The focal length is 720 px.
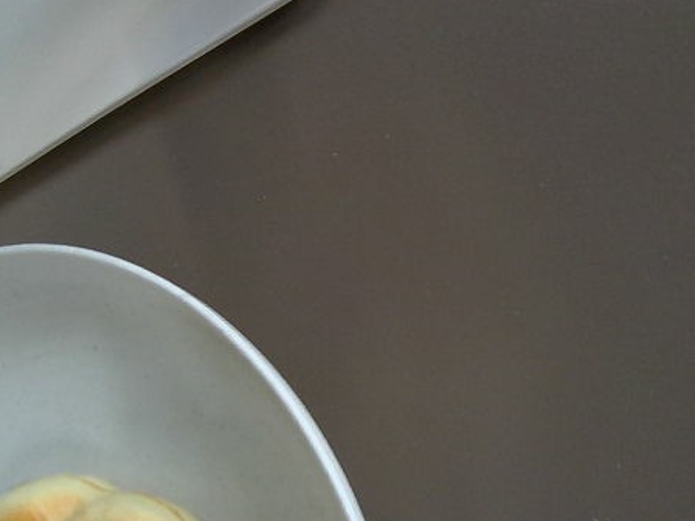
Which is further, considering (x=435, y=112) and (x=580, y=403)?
(x=435, y=112)

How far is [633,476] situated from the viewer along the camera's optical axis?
0.940ft

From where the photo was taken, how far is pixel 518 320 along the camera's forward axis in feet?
0.999

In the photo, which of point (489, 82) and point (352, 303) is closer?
point (489, 82)

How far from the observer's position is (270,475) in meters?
0.183

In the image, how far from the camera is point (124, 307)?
19.5cm

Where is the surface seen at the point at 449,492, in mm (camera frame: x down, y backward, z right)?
(103, -316, 45)

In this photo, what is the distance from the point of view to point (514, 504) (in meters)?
0.305

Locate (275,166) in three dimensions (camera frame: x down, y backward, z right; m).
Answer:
(-0.046, -0.351, -0.035)

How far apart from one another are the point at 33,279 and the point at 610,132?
22.1cm

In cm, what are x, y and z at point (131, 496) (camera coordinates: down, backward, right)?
(6.4, -19.1, -5.9)

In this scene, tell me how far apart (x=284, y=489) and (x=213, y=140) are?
226 mm

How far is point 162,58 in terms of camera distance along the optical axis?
373 millimetres

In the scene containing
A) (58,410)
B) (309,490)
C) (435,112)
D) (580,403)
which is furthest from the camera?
(435,112)

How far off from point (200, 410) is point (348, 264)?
152mm

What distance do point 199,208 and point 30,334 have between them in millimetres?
172

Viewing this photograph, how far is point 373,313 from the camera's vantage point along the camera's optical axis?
0.330 m

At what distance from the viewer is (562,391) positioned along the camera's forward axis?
29.7 centimetres

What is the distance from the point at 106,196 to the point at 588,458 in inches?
10.89

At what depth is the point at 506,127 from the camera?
0.307m

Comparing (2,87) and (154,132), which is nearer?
(154,132)

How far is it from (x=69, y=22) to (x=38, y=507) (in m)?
0.295

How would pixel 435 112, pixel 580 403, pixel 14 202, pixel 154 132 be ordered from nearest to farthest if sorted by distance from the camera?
pixel 580 403
pixel 435 112
pixel 154 132
pixel 14 202
